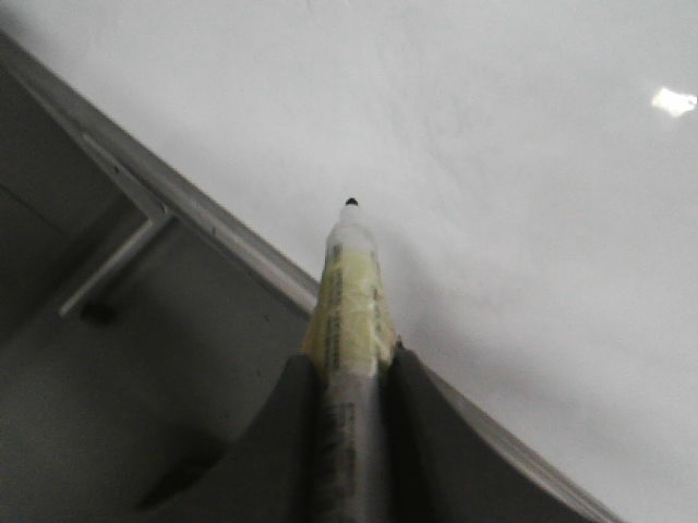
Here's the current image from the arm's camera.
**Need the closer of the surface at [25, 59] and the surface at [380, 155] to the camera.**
the surface at [380, 155]

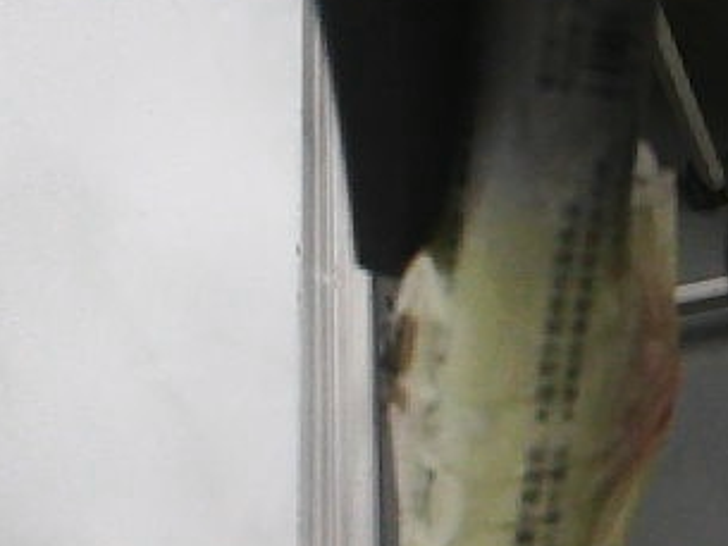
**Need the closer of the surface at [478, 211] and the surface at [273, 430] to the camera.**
the surface at [478, 211]

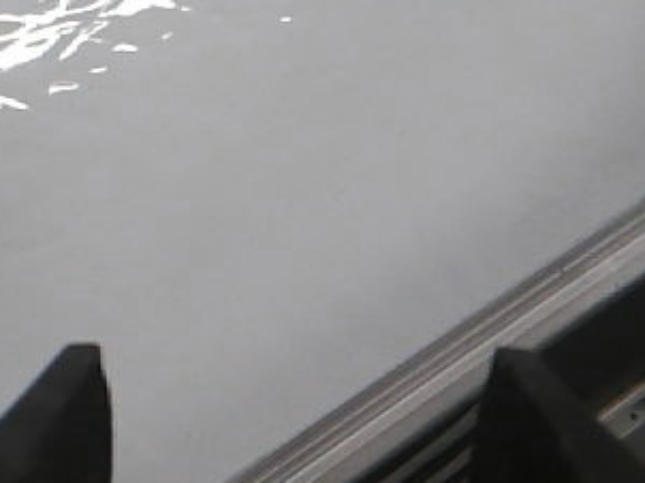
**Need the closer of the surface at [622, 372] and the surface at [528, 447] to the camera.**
the surface at [528, 447]

